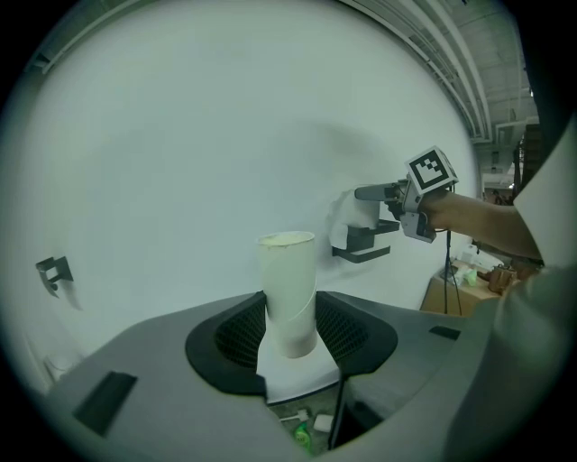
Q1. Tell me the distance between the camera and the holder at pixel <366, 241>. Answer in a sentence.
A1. Along the camera's viewing axis, the holder at pixel <366, 241> is 0.404 meters out.

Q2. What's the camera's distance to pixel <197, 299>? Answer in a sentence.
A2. Pixel <197, 299> lies at roughly 0.300 meters from the camera.

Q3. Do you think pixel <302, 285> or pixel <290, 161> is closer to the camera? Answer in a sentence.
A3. Of pixel <302, 285> and pixel <290, 161>, the lower depth value goes to pixel <302, 285>.

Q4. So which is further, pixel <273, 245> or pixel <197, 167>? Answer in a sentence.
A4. From the camera's viewpoint, the farther of pixel <273, 245> and pixel <197, 167> is pixel <197, 167>.

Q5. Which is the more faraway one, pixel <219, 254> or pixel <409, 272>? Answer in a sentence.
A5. Looking at pixel <219, 254> and pixel <409, 272>, the one further back is pixel <409, 272>.

